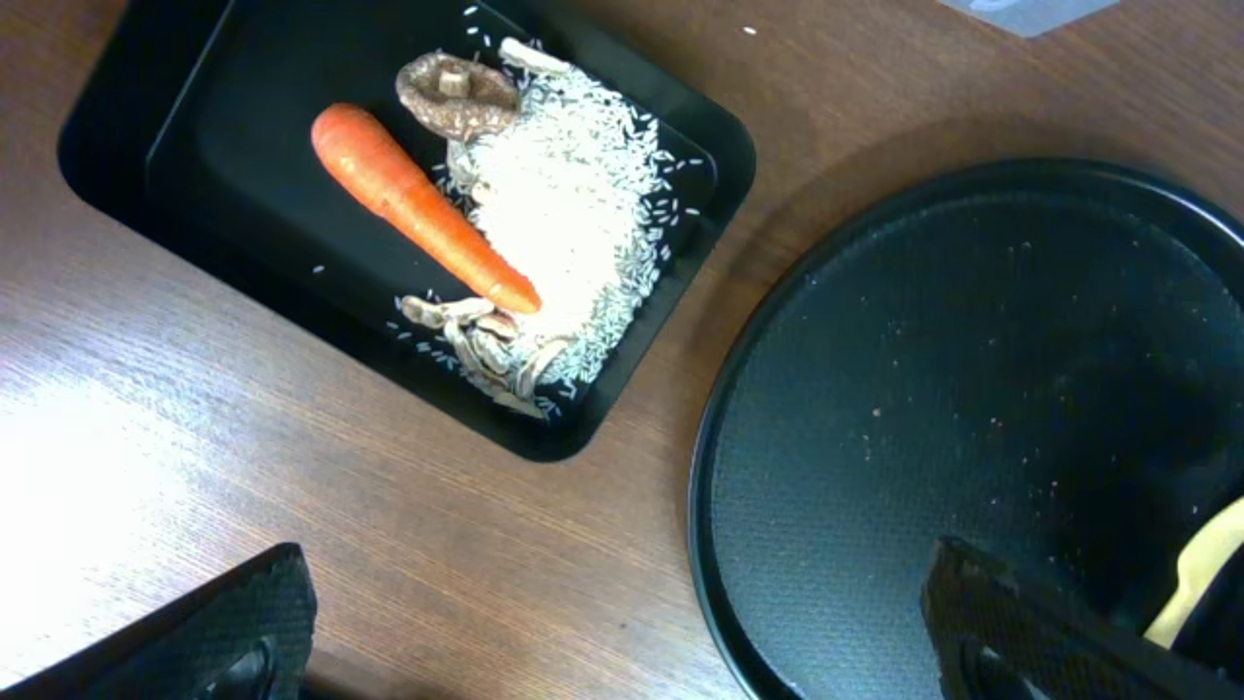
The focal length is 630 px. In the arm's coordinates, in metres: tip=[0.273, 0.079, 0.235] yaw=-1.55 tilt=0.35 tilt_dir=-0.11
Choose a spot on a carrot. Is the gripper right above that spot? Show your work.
Carrot: at (418, 205)
Where the gripper would land: (600, 368)
Error right in the image ≈ -0.086 m
Error up in the image ≈ 0.080 m
Image right, in the arm's axes = (cos(yaw), sin(yaw)) = (cos(-1.55), sin(-1.55)) = (0.021, -1.000)
Image up, in the arm's axes = (-sin(yaw), cos(yaw)) = (1.000, 0.021)
Move = error right × image right + error up × image up = -0.086 × (0.021, -1.000) + 0.080 × (1.000, 0.021) = (0.078, 0.088) m
New position = tip + move = (0.273, 0.079) + (0.078, 0.088) = (0.351, 0.167) m
Distance to move = √(0.078² + 0.088²) = 0.118 m
Lined up (within 0.02 m)? 0.118 ≥ 0.02, so no
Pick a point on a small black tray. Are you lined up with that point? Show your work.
Small black tray: at (137, 137)
Where the gripper would land: (600, 368)
Error right in the image ≈ -0.224 m
Error up in the image ≈ 0.112 m
Image right, in the arm's axes = (cos(yaw), sin(yaw)) = (cos(-1.55), sin(-1.55)) = (0.021, -1.000)
Image up, in the arm's axes = (-sin(yaw), cos(yaw)) = (1.000, 0.021)
Move = error right × image right + error up × image up = -0.224 × (0.021, -1.000) + 0.112 × (1.000, 0.021) = (0.107, 0.226) m
New position = tip + move = (0.273, 0.079) + (0.107, 0.226) = (0.380, 0.305) m
Distance to move = √(0.107² + 0.226²) = 0.250 m
Lined up (within 0.02 m)? 0.250 ≥ 0.02, so no
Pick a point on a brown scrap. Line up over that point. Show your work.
Brown scrap: at (453, 88)
Where the gripper would land: (600, 368)
Error right in the image ≈ -0.070 m
Error up in the image ≈ 0.134 m
Image right, in the arm's axes = (cos(yaw), sin(yaw)) = (cos(-1.55), sin(-1.55)) = (0.021, -1.000)
Image up, in the arm's axes = (-sin(yaw), cos(yaw)) = (1.000, 0.021)
Move = error right × image right + error up × image up = -0.070 × (0.021, -1.000) + 0.134 × (1.000, 0.021) = (0.133, 0.073) m
New position = tip + move = (0.273, 0.079) + (0.133, 0.073) = (0.406, 0.152) m
Distance to move = √(0.133² + 0.073²) = 0.152 m
Lined up to begin with (within 0.02 m)? 0.152 ≥ 0.02, so no
